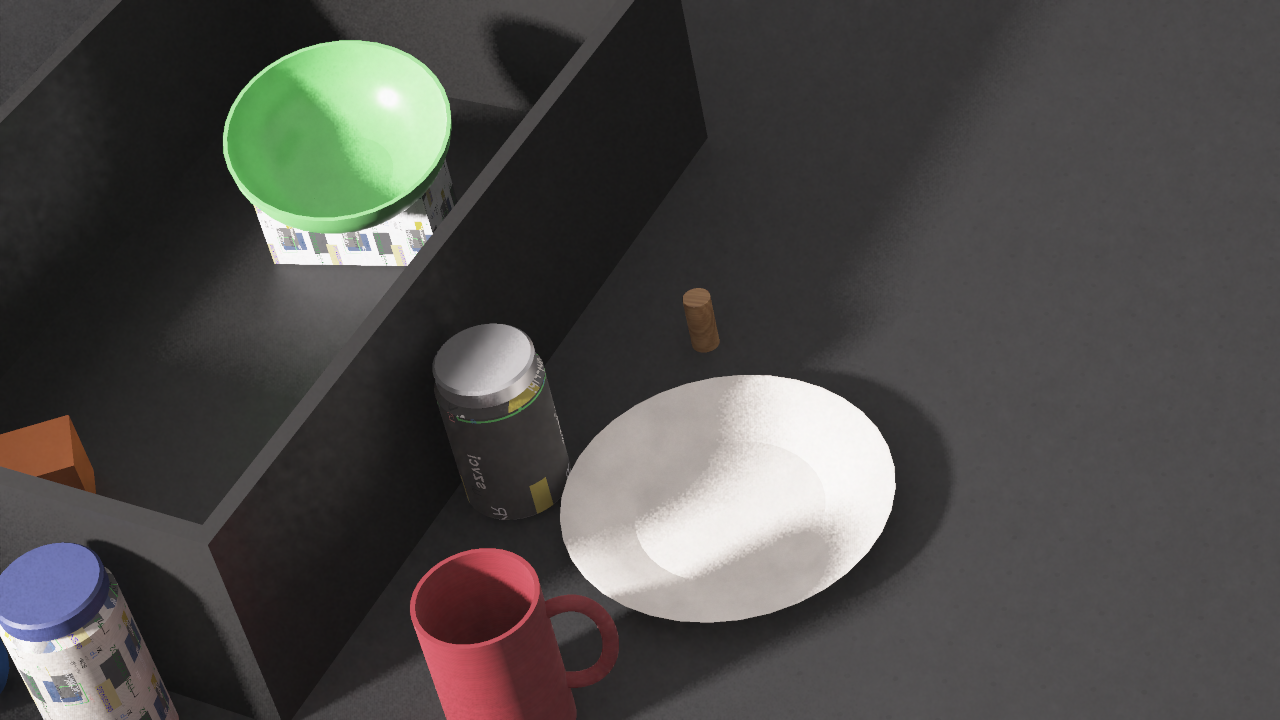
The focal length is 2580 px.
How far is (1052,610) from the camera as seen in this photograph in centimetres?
156.4

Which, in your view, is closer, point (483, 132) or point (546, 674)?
point (546, 674)

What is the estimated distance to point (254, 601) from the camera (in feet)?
5.055

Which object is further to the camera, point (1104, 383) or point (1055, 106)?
point (1055, 106)

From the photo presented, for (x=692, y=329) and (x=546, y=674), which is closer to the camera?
(x=546, y=674)

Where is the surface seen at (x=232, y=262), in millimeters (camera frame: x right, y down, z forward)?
(-307, -73, 1941)

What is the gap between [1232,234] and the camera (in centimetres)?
178.0

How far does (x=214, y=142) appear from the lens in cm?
205.6

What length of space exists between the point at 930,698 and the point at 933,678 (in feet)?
0.050

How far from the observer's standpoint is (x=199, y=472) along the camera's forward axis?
1.779m

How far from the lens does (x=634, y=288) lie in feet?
6.055

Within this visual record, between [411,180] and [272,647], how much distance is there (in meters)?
0.412

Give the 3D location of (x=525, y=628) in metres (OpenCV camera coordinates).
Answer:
(-0.066, 0.154, 1.478)

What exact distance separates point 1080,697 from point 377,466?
46.0 cm

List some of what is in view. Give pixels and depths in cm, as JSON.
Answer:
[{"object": "plate", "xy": [727, 498], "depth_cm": 167.3}, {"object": "mug", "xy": [508, 661], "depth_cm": 148.2}]

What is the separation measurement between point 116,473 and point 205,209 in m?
0.282

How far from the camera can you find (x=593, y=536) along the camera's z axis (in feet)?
5.430

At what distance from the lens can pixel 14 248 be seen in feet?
6.143
